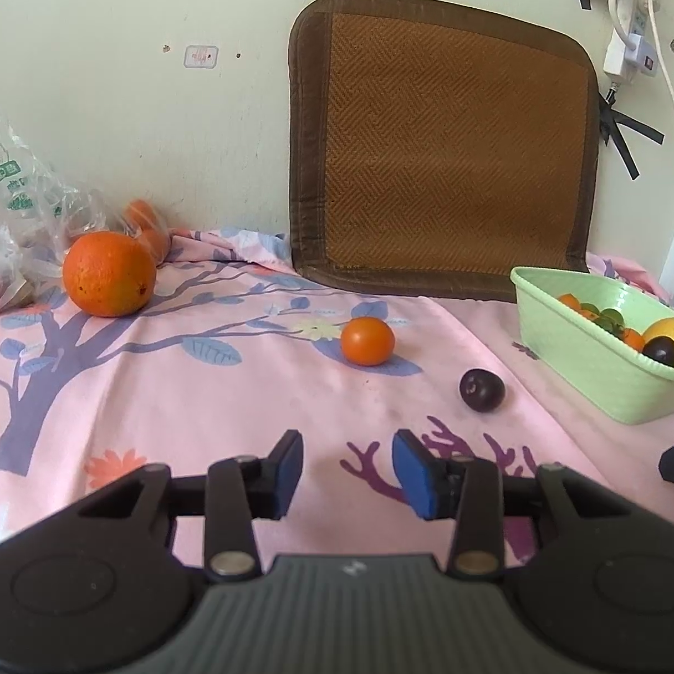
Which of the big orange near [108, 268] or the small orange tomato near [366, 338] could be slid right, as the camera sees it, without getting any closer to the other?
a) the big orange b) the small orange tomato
b)
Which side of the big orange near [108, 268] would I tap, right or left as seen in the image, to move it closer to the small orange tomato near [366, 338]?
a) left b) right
a)
